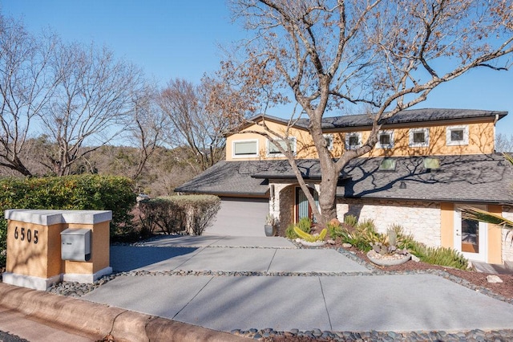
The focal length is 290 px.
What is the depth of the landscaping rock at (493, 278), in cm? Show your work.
Endpoints: (486, 279), (502, 280)
True span ≈ 27.6 cm
Apparent span = sqrt((502 - 486)^2 + (280 - 279)^2) = 16 px
Distance from the camera = focal length * true span / apparent span = 290 * 27.6 / 16 = 500.2 cm
